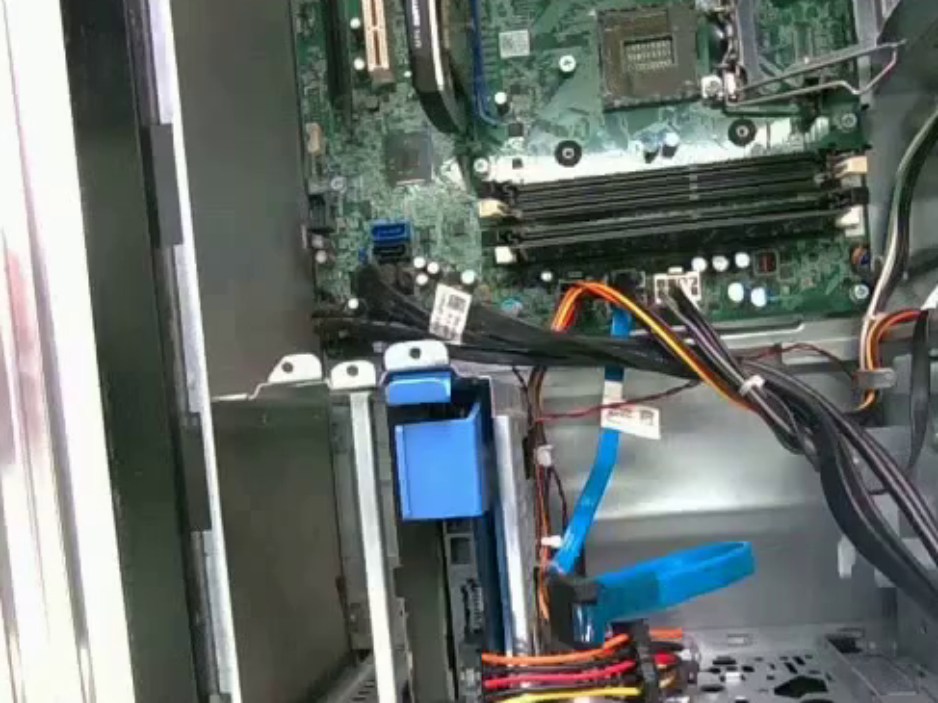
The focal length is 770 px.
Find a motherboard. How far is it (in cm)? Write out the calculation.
Pixel: (522, 133)
Edge pixels: (305, 148), (863, 148)
Apparent span = 863 − 305 = 558 px
Actual span ≈ 24.4 cm
Depth = focal length × actual span / apparent span = 770 × 24.4 / 558 = 33.7 cm
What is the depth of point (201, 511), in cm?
20.4
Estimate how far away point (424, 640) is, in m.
0.215
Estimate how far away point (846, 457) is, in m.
0.249
